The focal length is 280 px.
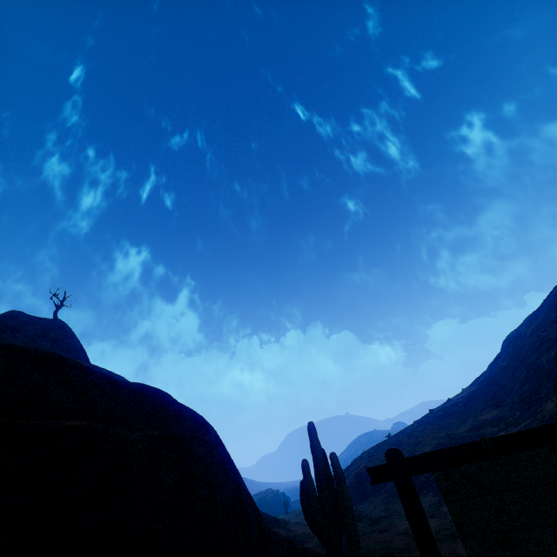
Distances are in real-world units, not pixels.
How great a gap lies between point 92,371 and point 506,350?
49356 millimetres

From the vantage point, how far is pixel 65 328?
27.7m

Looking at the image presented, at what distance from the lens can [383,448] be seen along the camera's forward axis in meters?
36.7

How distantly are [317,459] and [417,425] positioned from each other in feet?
111

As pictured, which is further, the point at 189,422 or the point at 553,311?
the point at 553,311

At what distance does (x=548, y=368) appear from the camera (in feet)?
68.9

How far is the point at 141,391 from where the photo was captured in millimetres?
8820

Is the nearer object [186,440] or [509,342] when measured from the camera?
[186,440]

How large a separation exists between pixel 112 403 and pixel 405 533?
13742mm

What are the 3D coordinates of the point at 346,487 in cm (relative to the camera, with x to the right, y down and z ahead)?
(219, 671, 893)

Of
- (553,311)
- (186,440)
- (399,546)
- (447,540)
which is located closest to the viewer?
(186,440)

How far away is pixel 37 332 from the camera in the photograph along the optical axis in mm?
25141

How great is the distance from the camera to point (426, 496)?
19875 mm

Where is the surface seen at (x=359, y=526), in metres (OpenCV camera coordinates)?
(5.07, 15.49, 17.36)

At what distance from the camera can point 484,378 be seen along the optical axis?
40.1m

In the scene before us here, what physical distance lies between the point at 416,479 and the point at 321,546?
44.4ft

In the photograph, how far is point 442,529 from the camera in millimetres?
11562

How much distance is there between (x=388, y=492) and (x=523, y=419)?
495 inches

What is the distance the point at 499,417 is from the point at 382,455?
1602 cm

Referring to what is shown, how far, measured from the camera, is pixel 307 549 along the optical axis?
9.27m

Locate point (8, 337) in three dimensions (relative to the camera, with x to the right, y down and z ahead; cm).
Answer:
(-2232, 485, 2300)

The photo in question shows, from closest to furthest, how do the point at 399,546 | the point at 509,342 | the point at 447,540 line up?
1. the point at 447,540
2. the point at 399,546
3. the point at 509,342
